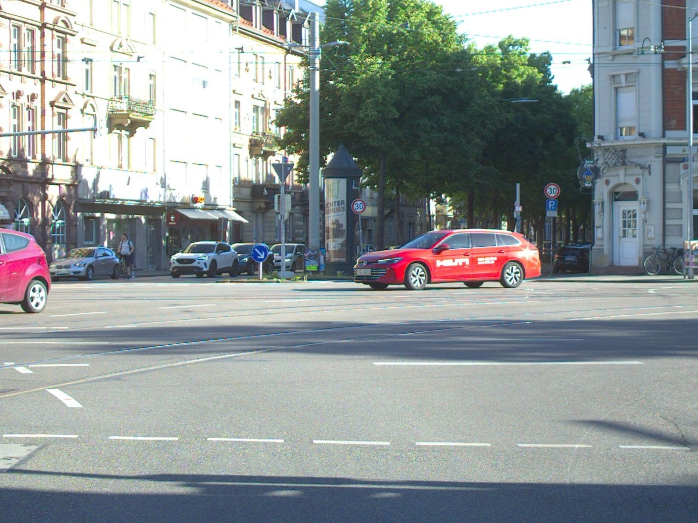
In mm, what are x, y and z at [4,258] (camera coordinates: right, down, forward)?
(-5607, -47, 25785)

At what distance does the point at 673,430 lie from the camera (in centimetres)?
1196

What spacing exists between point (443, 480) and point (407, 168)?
2568 inches

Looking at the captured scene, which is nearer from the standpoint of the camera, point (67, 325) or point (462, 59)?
point (67, 325)

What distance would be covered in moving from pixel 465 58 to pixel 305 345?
50.8 metres

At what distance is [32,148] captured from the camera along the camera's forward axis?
71.3 m

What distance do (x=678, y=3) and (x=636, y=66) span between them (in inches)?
108

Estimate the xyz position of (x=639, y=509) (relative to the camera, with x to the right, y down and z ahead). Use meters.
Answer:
(1.58, 1.34, 8.67)

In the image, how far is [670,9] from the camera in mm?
57670

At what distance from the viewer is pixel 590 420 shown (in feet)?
40.7

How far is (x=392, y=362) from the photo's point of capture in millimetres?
17257

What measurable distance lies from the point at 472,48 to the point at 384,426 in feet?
195

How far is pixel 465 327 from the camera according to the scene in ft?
74.6

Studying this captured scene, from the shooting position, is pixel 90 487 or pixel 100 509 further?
pixel 90 487

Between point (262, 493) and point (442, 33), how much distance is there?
197ft

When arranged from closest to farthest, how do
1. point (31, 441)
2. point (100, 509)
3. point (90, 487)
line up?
point (100, 509)
point (90, 487)
point (31, 441)

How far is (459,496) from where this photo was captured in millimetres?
9026

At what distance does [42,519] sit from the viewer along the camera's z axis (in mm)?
8022

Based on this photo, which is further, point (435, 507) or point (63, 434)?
point (63, 434)

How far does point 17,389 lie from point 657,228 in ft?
152

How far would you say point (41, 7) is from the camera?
71.8 meters

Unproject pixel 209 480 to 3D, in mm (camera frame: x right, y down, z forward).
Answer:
(-809, 1263, 9219)

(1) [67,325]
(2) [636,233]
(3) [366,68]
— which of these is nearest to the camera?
(1) [67,325]
